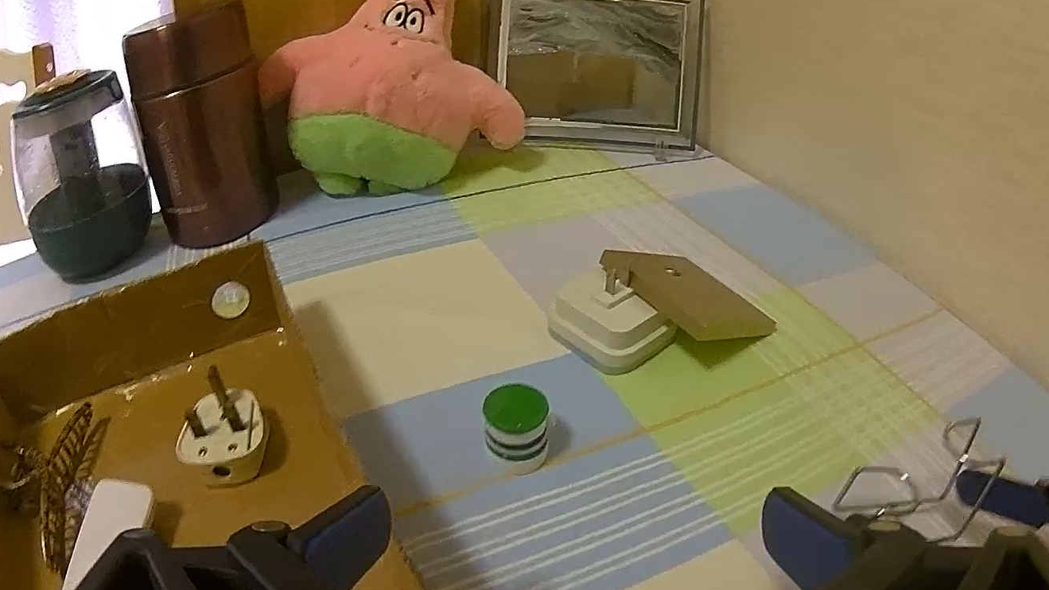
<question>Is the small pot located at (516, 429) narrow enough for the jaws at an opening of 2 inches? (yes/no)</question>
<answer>yes</answer>
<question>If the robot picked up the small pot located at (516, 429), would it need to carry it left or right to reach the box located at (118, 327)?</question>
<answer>left</answer>
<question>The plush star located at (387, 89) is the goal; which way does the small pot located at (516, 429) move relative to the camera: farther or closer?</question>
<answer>farther</answer>
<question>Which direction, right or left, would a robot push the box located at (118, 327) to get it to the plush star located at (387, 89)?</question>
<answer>right</answer>
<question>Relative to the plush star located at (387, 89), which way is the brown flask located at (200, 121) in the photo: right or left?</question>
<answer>left</answer>
